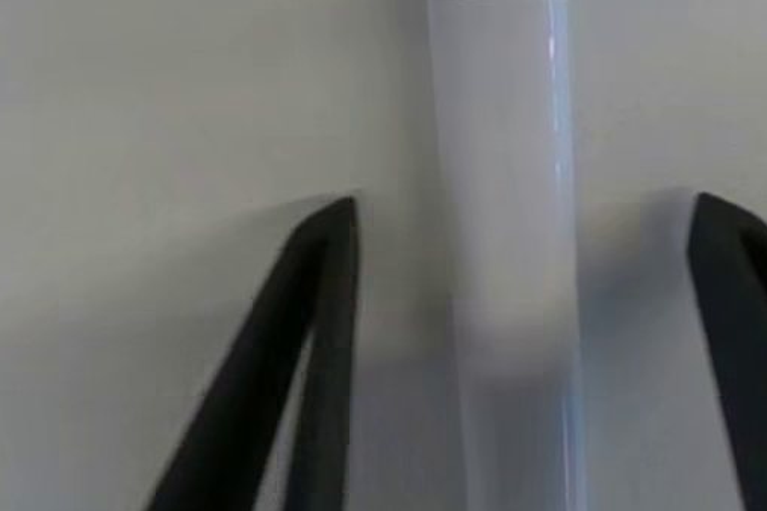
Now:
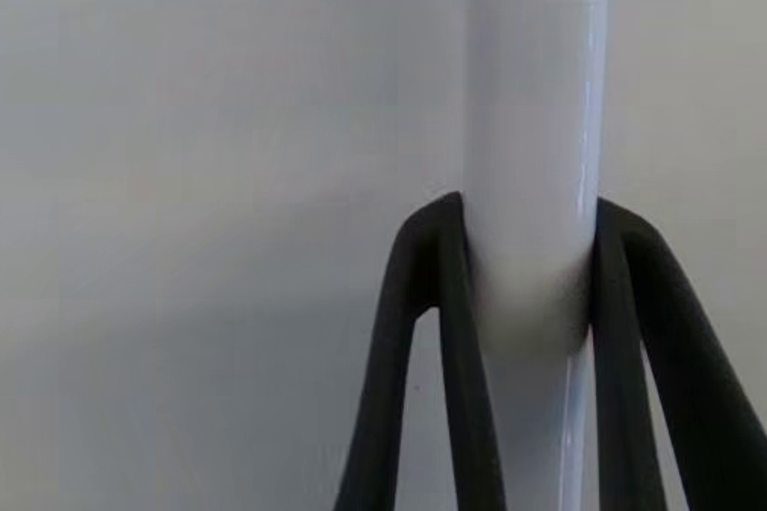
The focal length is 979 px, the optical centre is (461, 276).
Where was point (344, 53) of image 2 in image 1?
[265, 52]
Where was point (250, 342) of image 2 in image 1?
[170, 391]
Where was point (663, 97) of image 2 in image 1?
[654, 99]
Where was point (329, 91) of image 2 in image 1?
[249, 98]
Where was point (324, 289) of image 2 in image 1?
hidden
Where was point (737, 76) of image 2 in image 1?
[744, 72]
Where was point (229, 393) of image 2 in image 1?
[149, 449]
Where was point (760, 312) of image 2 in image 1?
out of view
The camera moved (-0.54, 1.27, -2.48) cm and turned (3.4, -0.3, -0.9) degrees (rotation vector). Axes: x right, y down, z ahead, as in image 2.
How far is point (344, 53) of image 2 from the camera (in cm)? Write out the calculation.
Same point in image 1: (265, 52)
Lens distortion: small
With the camera's turn undone = (265, 52) rotated by (-3.4, 0.3, 0.9) degrees = (276, 110)
Disparity in x = 276 − 344 = -68 px
Pixels from centre = 276 − 461 = -185 px
Depth = (focal length × move right − pixels from centre × move ahead) ÷ disparity = (979 × (-0.54) − (-185) × (-2.48)) ÷ (-68) = (-528.66 − 458.8) ÷ (-68) = -987.46 ÷ (-68) = 14.5 cm
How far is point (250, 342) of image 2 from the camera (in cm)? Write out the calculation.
Same point in image 1: (170, 391)
Lens distortion: small
With the camera's turn undone = (170, 391) rotated by (-3.4, 0.3, 0.9) degrees = (171, 446)
Disparity in y = 446 − 342 = 104 px
Pixels from centre = 446 − 276 = 170 px
Depth = (focal length × move down − pixels from centre × move ahead) ÷ disparity = (979 × 1.27 − 170 × (-2.48)) ÷ 104 = (1243.33 − (-421.6)) ÷ 104 = 1664.93 ÷ 104 = 16.0 cm
